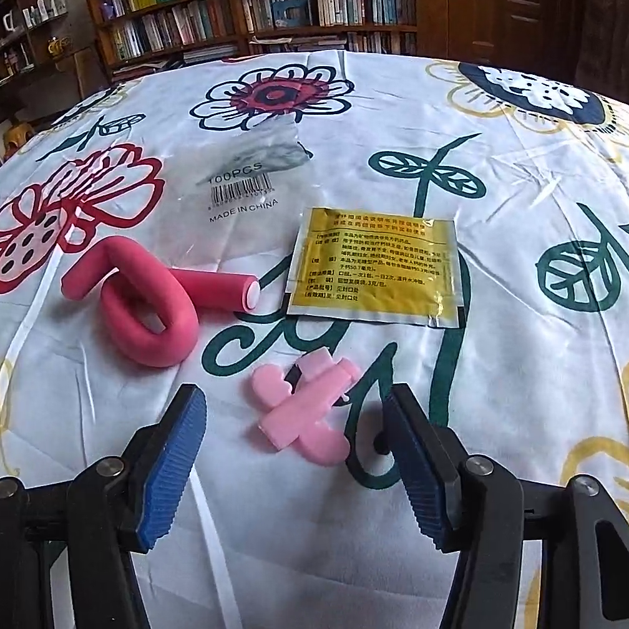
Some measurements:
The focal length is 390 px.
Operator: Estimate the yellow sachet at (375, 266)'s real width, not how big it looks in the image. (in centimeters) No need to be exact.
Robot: 7 centimeters
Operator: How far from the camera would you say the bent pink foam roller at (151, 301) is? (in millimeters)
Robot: 143 millimeters
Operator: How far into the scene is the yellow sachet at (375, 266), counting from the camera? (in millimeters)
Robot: 158 millimeters
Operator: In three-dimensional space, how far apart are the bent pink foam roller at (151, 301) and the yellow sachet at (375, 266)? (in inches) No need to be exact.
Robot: 4 inches
